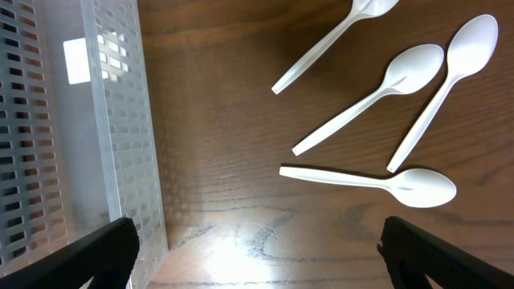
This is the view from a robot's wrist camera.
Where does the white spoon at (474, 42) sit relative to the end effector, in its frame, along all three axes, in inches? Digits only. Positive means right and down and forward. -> (7.8, -2.2, 7.2)
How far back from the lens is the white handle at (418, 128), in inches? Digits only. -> 9.6
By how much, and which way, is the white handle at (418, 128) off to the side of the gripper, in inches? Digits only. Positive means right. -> 6.1
